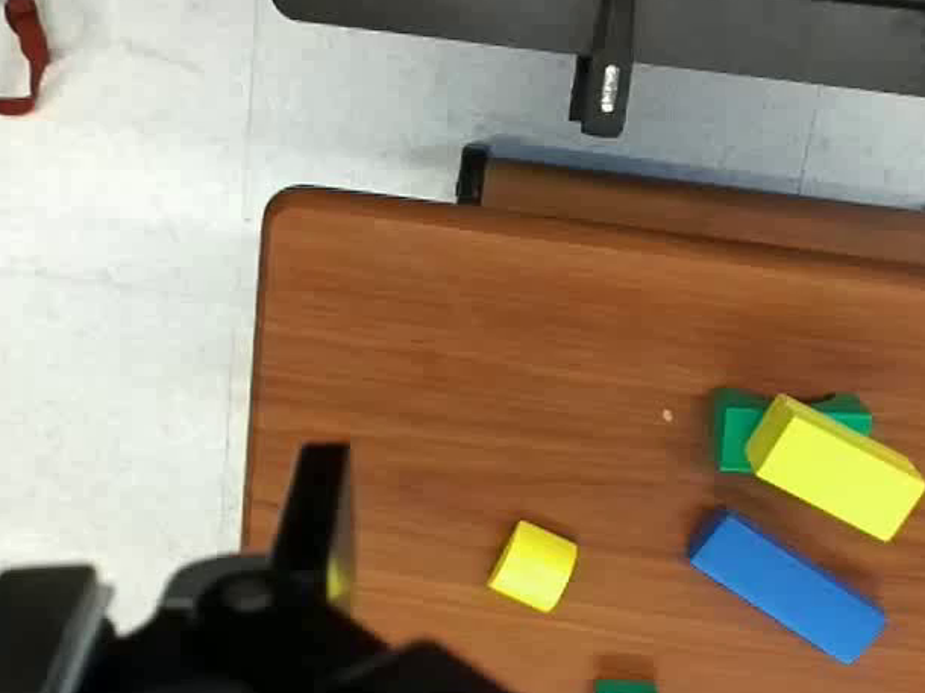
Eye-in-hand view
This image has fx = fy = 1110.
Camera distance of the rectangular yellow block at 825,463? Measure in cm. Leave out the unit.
44.8
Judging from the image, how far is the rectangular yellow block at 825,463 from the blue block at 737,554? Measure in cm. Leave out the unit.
9.0
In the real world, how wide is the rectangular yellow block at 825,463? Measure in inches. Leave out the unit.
1.3
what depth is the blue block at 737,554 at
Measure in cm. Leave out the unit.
52.2
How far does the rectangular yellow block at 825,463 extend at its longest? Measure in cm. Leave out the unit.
6.8
